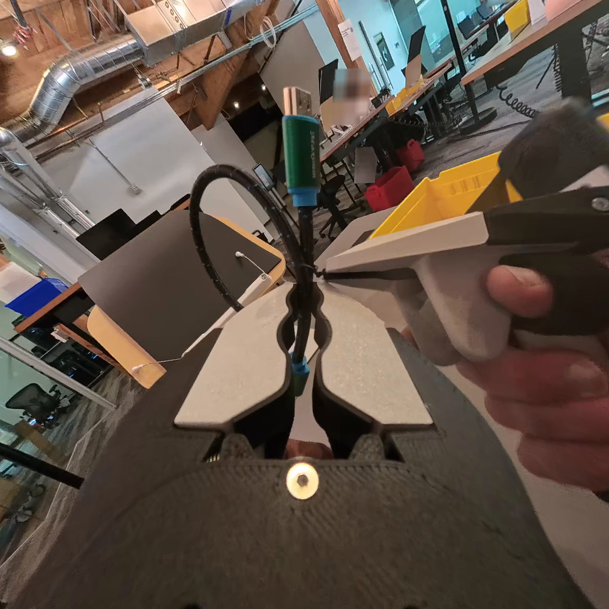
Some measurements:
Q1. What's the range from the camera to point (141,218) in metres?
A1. 4.01 m

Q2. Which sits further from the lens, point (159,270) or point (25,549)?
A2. point (25,549)

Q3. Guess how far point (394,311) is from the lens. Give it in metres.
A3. 0.46 m

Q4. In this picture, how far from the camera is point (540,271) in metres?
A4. 0.10 m

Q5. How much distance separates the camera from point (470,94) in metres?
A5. 2.97 m

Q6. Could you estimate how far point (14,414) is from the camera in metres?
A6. 4.35 m

